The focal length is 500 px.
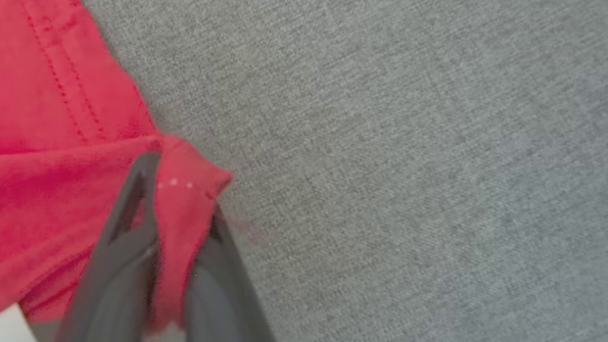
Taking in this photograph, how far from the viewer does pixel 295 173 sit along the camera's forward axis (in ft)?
0.462

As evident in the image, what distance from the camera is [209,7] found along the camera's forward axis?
14.5 cm

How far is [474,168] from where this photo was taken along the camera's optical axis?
147 mm

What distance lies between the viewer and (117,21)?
14.1cm

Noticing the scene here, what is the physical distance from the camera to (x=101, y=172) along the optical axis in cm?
13.0

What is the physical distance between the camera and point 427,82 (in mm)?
149

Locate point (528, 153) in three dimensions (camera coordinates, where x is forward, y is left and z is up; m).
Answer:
(0.150, -0.058, 0.005)

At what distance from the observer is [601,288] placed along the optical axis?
5.74 inches

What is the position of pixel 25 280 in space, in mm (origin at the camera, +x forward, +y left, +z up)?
(125, 75, -30)

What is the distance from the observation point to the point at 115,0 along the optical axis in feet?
0.465

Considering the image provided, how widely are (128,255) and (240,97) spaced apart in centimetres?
7.7

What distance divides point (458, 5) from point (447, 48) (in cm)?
1.3

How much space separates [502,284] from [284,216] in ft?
0.187

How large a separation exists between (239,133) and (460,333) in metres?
0.076

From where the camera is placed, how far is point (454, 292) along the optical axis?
0.141 metres

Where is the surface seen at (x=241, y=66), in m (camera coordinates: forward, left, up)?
(0.143, 0.018, 0.030)

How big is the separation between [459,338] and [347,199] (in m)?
0.044

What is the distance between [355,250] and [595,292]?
0.060 m
